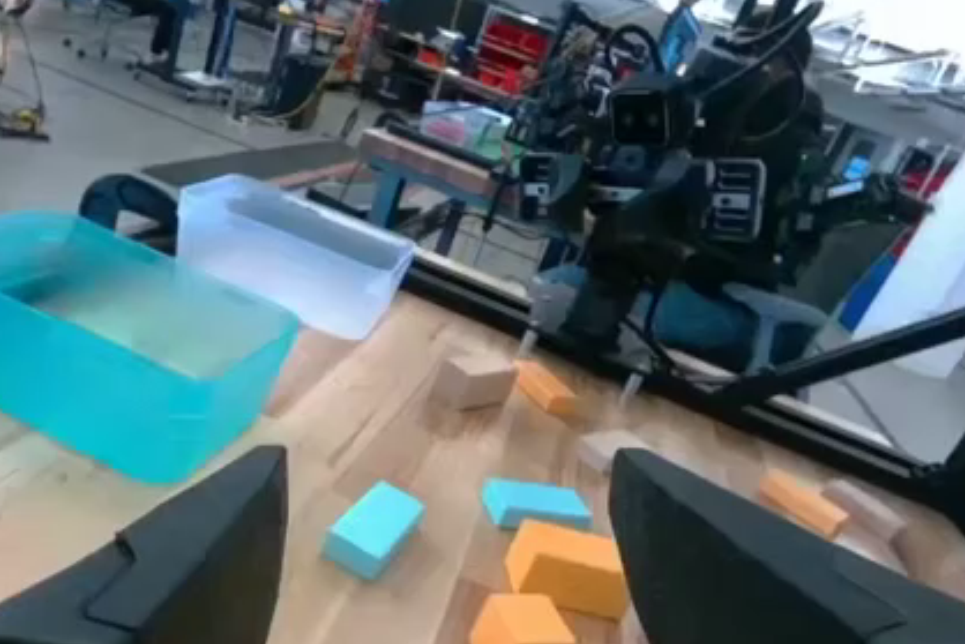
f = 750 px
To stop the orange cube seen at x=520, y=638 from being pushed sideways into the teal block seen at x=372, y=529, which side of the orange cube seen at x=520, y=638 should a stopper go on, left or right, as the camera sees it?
Left.
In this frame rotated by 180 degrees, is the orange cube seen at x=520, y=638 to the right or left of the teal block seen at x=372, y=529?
Left.
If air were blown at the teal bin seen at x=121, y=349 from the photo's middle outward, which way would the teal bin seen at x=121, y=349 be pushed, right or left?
Left.
